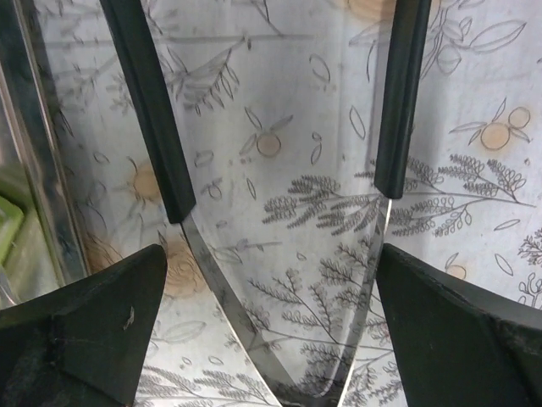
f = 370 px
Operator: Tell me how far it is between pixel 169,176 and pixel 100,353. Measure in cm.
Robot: 6.3 centimetres.
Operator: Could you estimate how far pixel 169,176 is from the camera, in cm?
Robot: 13.4 centimetres.
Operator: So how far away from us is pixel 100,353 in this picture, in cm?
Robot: 9.4 centimetres.
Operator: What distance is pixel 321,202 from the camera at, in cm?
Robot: 14.8 centimetres.
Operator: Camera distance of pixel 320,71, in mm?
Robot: 135 millimetres.
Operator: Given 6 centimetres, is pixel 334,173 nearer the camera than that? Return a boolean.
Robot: False
